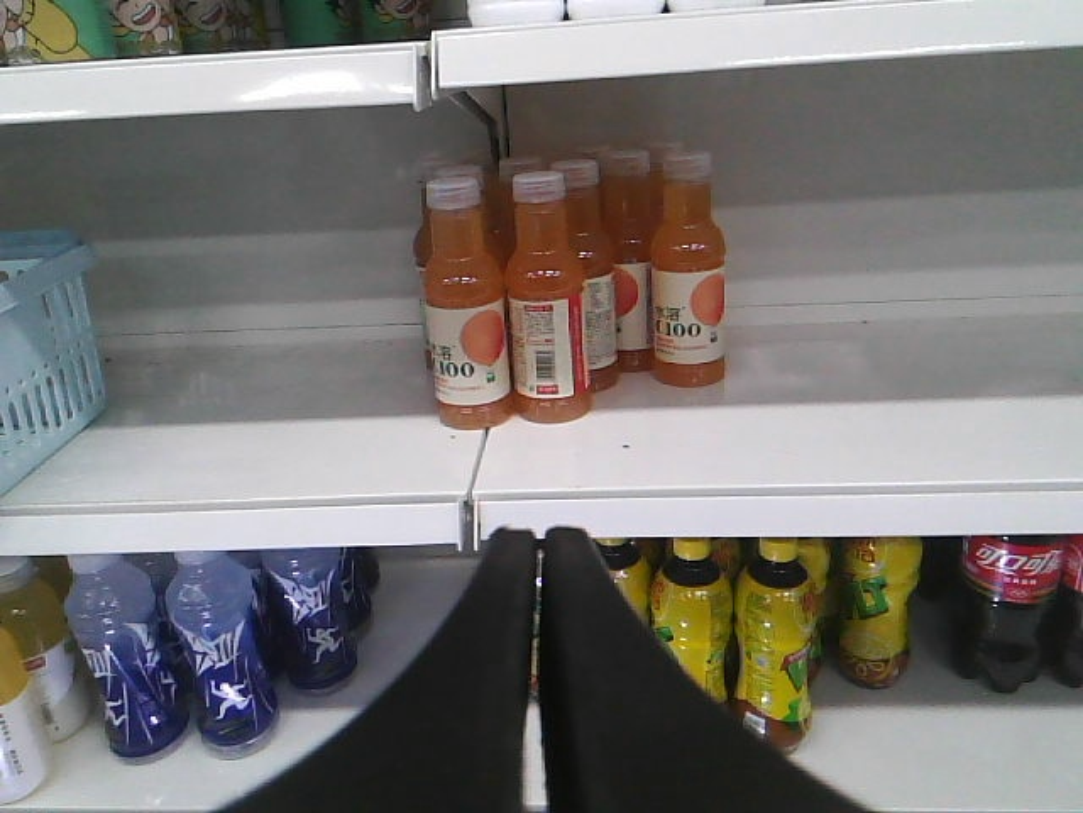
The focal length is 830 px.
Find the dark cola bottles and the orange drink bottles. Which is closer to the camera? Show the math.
Dark cola bottles: pixel (1009, 591), depth ≈ 72.4 cm
Orange drink bottles: pixel (544, 287), depth ≈ 64.0 cm
Compare the depths: 64.0 < 72.4
Closer to the camera: orange drink bottles
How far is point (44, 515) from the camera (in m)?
0.60
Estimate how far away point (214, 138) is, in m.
0.84
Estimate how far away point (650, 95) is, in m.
0.81
